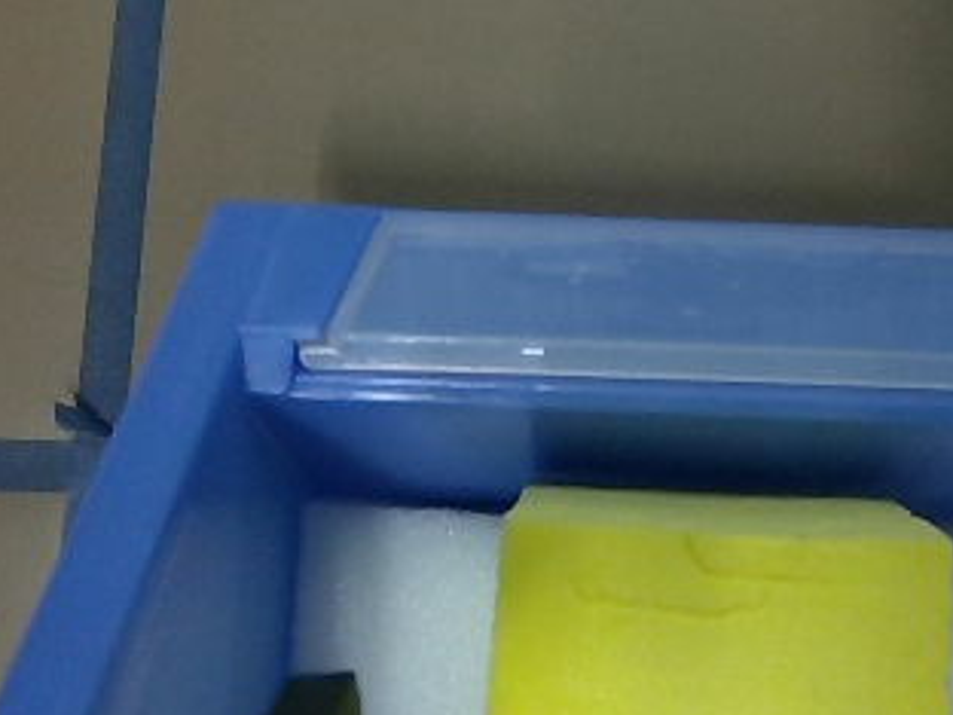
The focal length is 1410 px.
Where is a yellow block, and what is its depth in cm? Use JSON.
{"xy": [722, 667], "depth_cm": 20.2}
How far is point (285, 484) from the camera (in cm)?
24.1
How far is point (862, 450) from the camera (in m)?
0.232
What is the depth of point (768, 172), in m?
0.295
